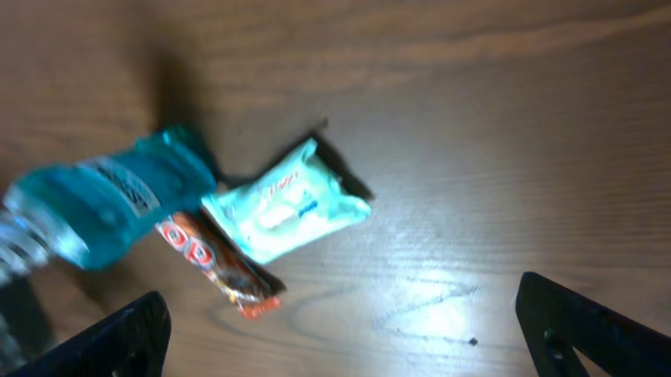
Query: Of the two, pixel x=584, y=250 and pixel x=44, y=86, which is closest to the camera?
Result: Pixel x=584, y=250 is in front.
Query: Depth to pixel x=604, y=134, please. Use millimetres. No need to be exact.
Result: Roughly 227 millimetres from the viewpoint.
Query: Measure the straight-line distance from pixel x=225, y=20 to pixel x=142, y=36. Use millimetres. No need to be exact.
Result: Around 82 millimetres.
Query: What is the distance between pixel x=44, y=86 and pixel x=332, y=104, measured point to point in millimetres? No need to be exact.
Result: 296 millimetres or so.
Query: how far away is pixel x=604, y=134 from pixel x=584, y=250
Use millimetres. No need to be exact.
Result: 90 millimetres or so.
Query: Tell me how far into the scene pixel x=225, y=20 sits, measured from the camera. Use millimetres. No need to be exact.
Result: It's roughly 266 millimetres from the lens.
